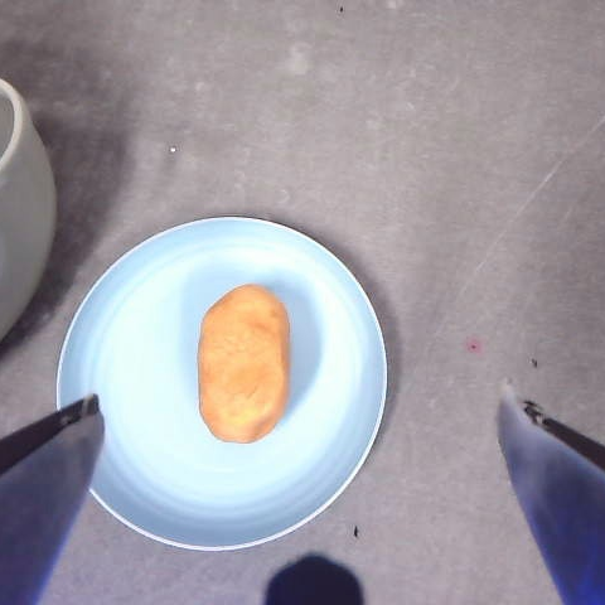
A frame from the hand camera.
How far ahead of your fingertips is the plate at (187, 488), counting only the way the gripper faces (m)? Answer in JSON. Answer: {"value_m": 0.163}
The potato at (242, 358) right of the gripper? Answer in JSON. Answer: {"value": false}
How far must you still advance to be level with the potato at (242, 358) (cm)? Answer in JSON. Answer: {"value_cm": 16.3}
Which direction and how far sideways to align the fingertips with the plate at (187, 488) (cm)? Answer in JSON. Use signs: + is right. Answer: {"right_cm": -7.0}
